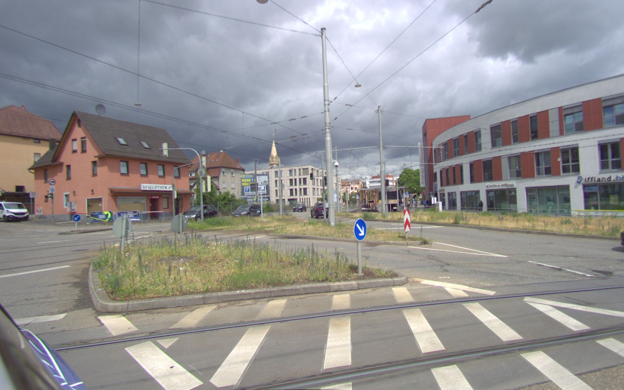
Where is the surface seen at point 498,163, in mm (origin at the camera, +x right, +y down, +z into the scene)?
(23392, -3654, 39745)

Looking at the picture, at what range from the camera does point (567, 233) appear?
1328cm

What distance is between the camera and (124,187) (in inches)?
1272

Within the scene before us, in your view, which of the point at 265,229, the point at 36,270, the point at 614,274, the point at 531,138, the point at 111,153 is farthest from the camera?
the point at 531,138

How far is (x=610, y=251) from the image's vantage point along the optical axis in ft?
32.1

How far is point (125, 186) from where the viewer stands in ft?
106

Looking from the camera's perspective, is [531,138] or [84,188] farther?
[531,138]

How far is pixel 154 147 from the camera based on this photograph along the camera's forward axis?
37.3 metres

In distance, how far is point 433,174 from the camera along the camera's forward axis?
59777mm

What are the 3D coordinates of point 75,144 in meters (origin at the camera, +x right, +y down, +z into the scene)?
(-23.87, -4.98, 33.46)

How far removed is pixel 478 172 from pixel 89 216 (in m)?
44.6

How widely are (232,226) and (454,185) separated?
3754cm

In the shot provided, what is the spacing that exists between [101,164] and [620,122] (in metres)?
48.6

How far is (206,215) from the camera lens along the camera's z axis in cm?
2781

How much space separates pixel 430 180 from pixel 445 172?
8.53 metres

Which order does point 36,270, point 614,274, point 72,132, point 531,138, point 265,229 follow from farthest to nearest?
point 531,138, point 72,132, point 265,229, point 36,270, point 614,274

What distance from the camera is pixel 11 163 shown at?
44395 mm

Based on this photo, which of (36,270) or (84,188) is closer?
(36,270)

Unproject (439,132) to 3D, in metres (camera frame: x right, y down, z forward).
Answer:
(24.33, -10.96, 59.66)

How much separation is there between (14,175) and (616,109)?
231 feet

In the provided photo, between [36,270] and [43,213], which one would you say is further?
[43,213]

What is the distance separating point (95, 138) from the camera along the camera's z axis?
31307 mm

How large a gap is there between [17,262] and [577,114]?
1686 inches
